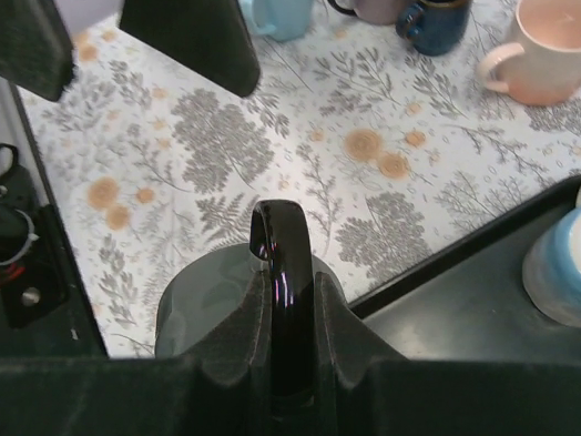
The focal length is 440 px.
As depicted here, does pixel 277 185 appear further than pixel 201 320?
Yes

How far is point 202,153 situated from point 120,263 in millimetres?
151

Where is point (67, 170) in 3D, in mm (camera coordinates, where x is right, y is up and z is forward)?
(-271, 58, 534)

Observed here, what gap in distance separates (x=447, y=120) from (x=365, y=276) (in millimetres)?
189

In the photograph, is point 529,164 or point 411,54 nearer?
point 529,164

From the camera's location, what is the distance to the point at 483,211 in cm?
41.5

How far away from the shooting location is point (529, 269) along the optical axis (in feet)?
1.19

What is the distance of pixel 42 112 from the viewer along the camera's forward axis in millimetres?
576

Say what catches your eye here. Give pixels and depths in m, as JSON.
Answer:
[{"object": "pink mug", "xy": [561, 32], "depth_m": 0.416}]

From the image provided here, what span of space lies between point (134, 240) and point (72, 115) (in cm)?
20.8

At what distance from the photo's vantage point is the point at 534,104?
437 millimetres

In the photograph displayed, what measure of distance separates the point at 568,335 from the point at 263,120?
1.215 feet

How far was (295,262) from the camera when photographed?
13.7 centimetres

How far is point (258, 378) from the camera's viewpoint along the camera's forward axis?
75mm

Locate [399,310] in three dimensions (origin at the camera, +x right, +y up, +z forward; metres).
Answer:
(0.100, -0.085, 0.397)

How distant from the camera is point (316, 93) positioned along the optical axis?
50.1 centimetres

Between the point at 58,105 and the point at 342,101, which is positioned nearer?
the point at 342,101

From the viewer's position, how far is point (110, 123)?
0.55 m
